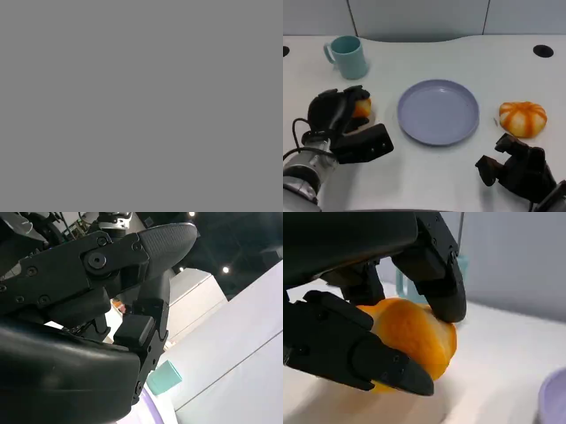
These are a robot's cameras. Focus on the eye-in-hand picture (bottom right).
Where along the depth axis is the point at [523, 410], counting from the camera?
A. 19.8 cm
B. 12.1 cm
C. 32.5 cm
A.
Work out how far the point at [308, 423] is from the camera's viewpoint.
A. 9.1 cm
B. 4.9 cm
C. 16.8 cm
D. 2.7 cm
C.
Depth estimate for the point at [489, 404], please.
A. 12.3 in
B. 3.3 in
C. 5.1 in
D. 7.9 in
D.
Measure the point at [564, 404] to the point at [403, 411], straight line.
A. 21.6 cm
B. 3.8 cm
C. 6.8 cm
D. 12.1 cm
D.
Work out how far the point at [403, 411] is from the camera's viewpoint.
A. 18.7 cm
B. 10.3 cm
A.
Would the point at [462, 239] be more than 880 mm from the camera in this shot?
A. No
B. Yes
A.
